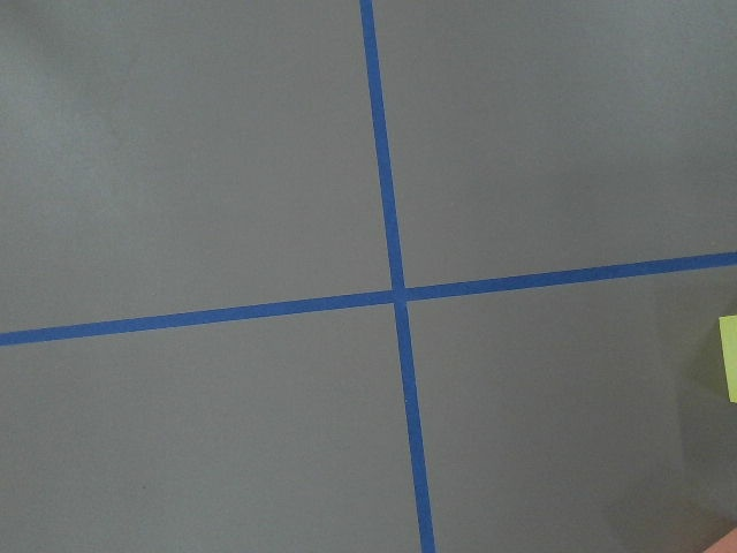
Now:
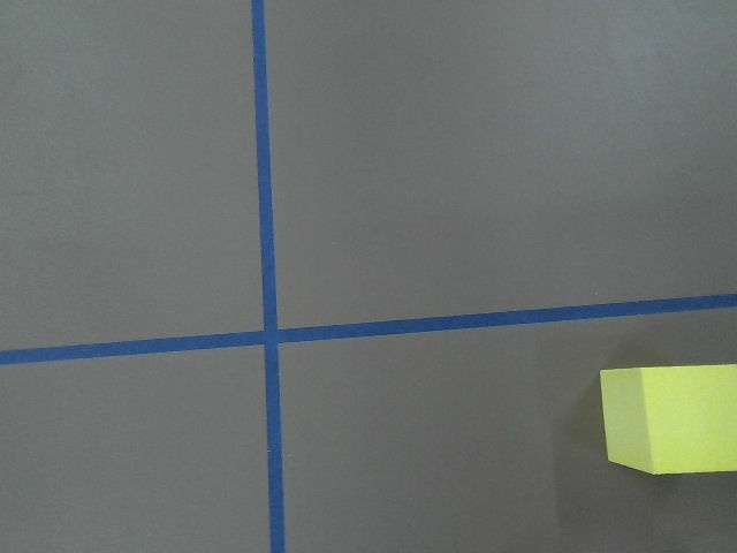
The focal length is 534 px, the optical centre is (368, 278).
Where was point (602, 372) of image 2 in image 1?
[722, 319]
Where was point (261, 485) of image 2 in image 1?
[400, 433]
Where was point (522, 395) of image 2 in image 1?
[644, 343]
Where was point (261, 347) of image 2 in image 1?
[391, 305]
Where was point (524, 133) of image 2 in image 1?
[636, 87]
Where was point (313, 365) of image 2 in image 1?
[442, 321]
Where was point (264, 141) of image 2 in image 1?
[380, 107]
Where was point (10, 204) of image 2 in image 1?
[144, 179]
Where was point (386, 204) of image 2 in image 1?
[503, 164]
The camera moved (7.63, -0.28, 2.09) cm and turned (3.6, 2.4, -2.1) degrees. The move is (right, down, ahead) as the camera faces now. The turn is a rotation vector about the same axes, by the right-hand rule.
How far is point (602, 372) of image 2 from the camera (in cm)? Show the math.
In image 1: (722, 319)
Lens distortion: small
Without the rotation = (722, 319) rotated by (-3.6, -2.4, 2.1) degrees = (691, 364)
Shift in x = 691 - 602 = 89 px
Pixels from centre = 691 - 368 = 323 px
Depth = (focal length * move right - pixels from centre * move ahead) / shift = (534 * 7.63 - 323 * 2.09) / 89 = (4074.42 - 675.07) / 89 = 3399.35 / 89 = 38.2 cm
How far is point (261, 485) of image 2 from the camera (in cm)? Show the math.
In image 1: (400, 433)
Lens distortion: small
Without the rotation = (400, 433) rotated by (-3.6, -2.4, 2.1) degrees = (372, 471)
Shift in x = 372 - 261 = 111 px
Pixels from centre = 372 - 368 = 4 px
Depth = (focal length * move right - pixels from centre * move ahead) / shift = (534 * 7.63 - 4 * 2.09) / 111 = (4074.42 - 8.36) / 111 = 4066.06 / 111 = 36.6 cm
